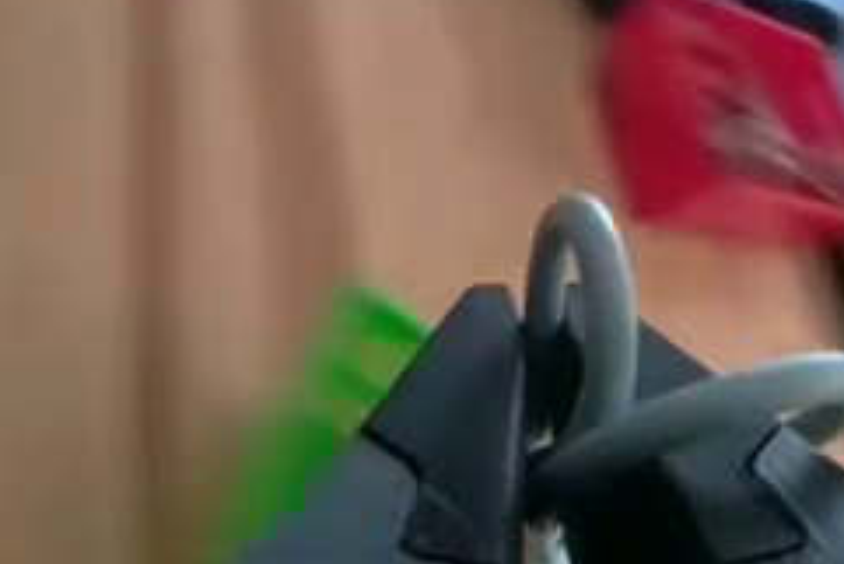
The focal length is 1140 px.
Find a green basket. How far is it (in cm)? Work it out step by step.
Pixel: (372, 338)
Edges: (223, 553), (390, 302)
Size in the image = √((390 − 223)² + (553 − 302)²) = 301 px
Actual size ≈ 8.3 cm
Depth = focal length × actual size ÷ size in the image = 1140 × 8.3 ÷ 301 = 31.4 cm
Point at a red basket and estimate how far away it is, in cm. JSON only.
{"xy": [740, 145], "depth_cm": 49.6}
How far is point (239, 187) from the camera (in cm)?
37.9
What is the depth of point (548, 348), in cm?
9.2
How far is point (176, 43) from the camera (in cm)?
39.1
